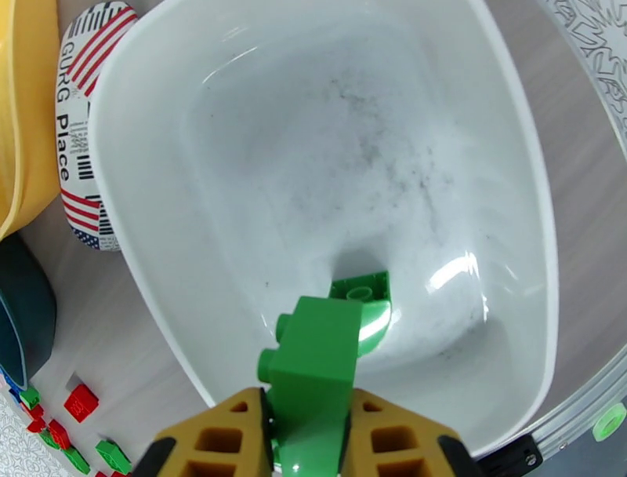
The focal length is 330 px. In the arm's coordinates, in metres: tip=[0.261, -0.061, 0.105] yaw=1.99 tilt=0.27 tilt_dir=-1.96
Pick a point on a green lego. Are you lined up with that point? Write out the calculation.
Green lego: pixel (313, 369)
Going straight down, the gripper lands at: (318, 406)
Gap right in the image: about 0.001 m
Gap up in the image: about 0.028 m
Image right, in the arm's axes = (cos(yaw), sin(yaw)) = (cos(1.99), sin(1.99)) = (-0.407, 0.913)
Image up, in the arm's axes = (-sin(yaw), cos(yaw)) = (-0.913, -0.407)
Move = gap right * image right + gap up * image up = 0.001 * (-0.407, 0.913) + 0.028 * (-0.913, -0.407) = (-0.026, -0.010) m
Goal = tip + move = (0.261, -0.061) + (-0.026, -0.010) = (0.235, -0.071) m
Length of the move = sqrt((-0.026)^2 + (-0.010)^2) = 0.028 m
Lined up (within 0.02 m)? 0.028 >= 0.02, so no
